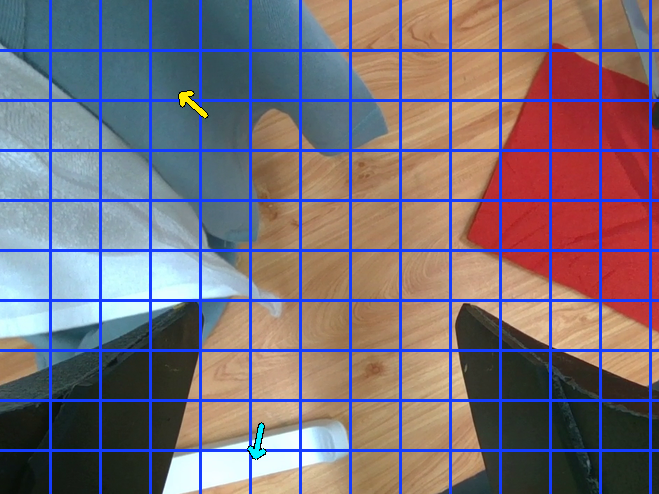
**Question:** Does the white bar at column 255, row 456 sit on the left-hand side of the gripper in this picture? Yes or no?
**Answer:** Yes

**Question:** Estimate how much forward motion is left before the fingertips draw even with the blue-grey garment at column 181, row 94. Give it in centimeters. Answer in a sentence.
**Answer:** In the gripper's forward direction, the gap from the tips to the blue-grey garment at column 181, row 94 measures 8.5 cm.

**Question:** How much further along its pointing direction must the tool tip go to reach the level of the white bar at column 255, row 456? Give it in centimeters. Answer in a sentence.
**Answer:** Measured along the approach axis, the fingertips are short of the white bar at column 255, row 456 by 2.9 cm.

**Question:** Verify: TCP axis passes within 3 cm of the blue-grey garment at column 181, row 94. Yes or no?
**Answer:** No

